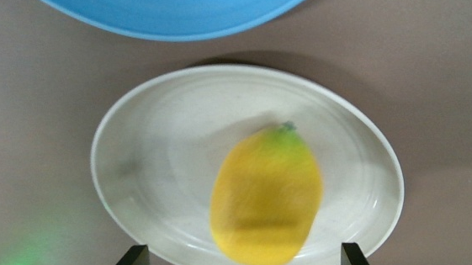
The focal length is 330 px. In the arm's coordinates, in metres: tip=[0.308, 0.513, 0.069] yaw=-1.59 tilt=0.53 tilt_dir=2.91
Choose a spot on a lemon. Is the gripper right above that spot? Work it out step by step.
Lemon: pixel (266, 199)
Where the gripper would land: (250, 229)
Error right in the picture ≈ 0.007 m
Error up in the picture ≈ 0.013 m
Picture right, in the arm's axes = (cos(yaw), sin(yaw)) = (cos(-1.59), sin(-1.59)) = (-0.019, -1.000)
Picture up, in the arm's axes = (-sin(yaw), cos(yaw)) = (1.000, -0.019)
Move = error right * picture right + error up * picture up = 0.007 * (-0.019, -1.000) + 0.013 * (1.000, -0.019) = (0.013, -0.007) m
New position = tip + move = (0.308, 0.513) + (0.013, -0.007) = (0.321, 0.506) m
Length of the move = sqrt(0.013^2 + (-0.007)^2) = 0.015 m
Lined up (within 0.02 m)? 0.015 < 0.02, so yes
